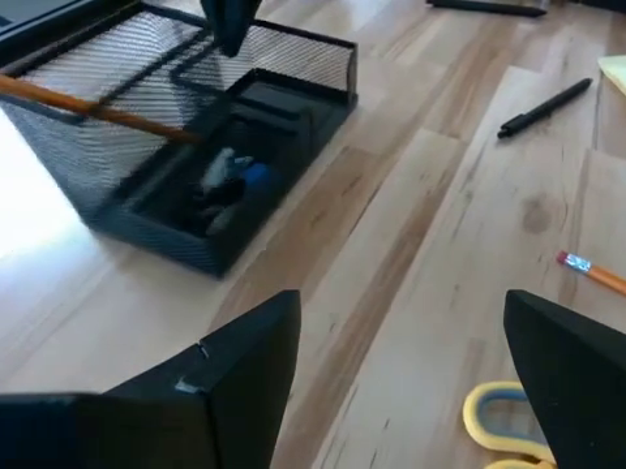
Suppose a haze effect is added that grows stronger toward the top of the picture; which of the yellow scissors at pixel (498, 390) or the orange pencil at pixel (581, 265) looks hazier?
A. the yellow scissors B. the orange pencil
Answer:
B.
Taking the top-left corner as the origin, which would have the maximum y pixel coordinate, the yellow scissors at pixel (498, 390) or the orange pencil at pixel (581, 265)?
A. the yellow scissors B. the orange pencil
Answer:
A.
